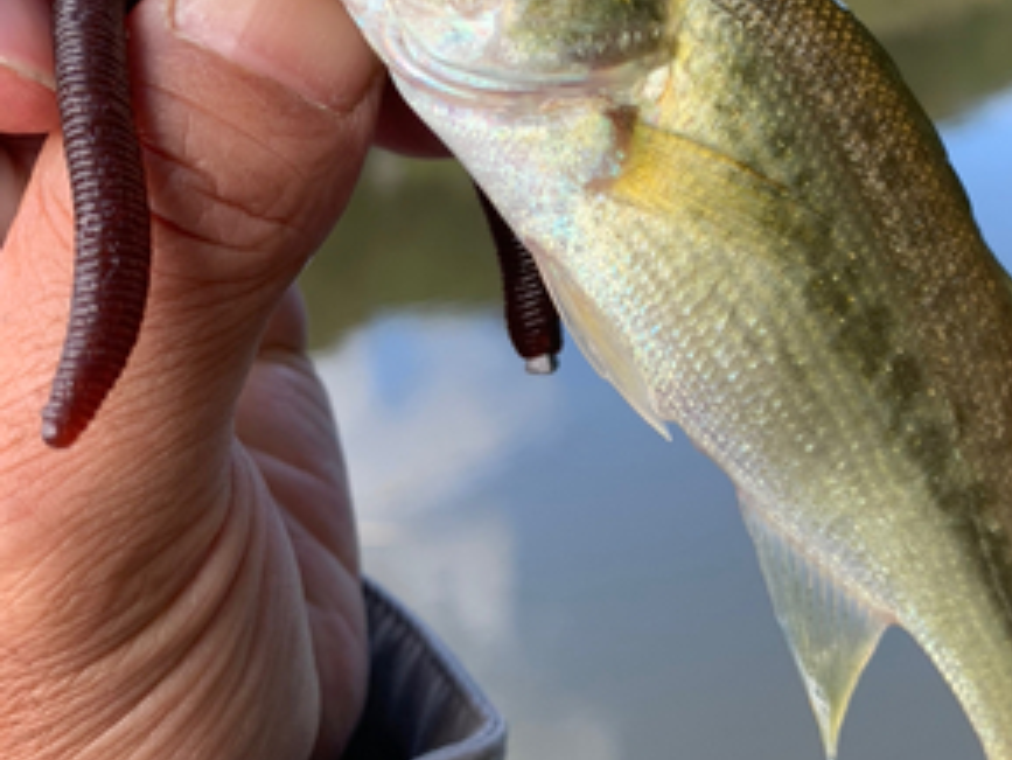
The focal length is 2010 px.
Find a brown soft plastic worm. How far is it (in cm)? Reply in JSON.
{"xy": [131, 208], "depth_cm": 19.3}
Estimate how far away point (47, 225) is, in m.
0.204
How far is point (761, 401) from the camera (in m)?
0.221
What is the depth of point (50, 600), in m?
0.210
